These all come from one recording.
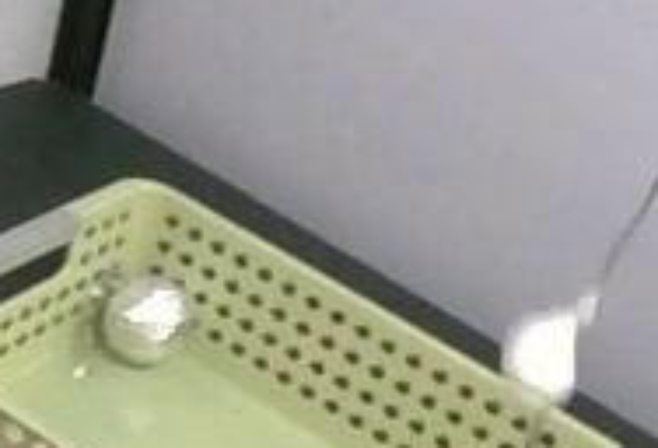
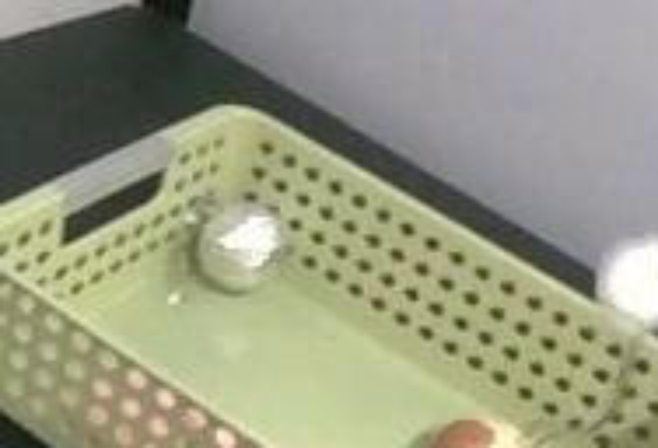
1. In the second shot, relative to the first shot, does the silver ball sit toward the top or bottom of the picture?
top
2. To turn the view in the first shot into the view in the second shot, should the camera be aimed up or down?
down
